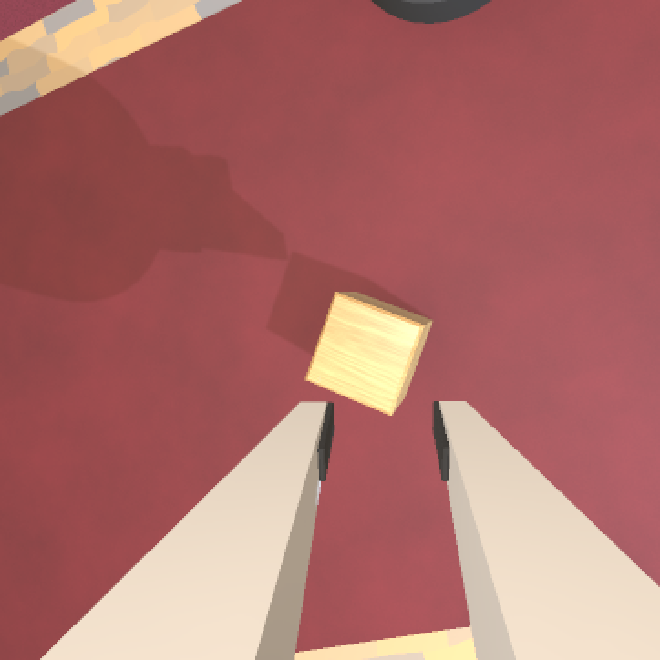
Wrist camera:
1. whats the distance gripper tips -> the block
71 millimetres
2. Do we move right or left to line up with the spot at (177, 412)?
left
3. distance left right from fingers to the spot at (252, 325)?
left by 69 millimetres
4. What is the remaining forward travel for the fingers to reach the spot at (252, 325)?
124 millimetres
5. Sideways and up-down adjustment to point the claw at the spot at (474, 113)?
right by 44 millimetres / up by 86 millimetres
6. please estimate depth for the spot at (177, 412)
269 millimetres
